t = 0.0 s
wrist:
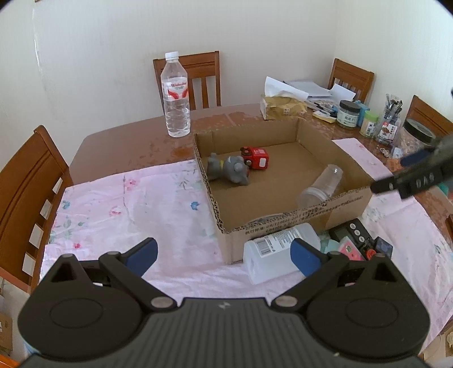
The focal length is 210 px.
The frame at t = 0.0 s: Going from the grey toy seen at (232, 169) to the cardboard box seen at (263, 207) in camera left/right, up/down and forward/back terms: 0.05 meters to the right, 0.06 meters down and 0.02 meters back.
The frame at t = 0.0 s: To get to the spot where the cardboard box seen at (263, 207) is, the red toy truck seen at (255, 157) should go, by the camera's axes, 0.00 meters to the right, 0.09 meters down and 0.05 meters back.
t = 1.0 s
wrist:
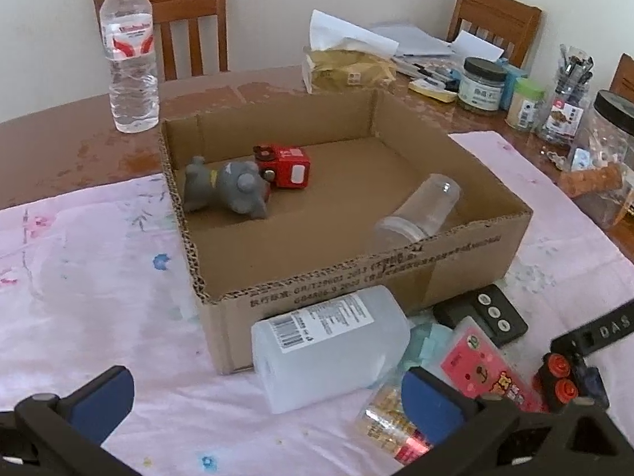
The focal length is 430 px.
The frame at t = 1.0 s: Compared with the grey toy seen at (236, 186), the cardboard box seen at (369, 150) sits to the right in the photo.
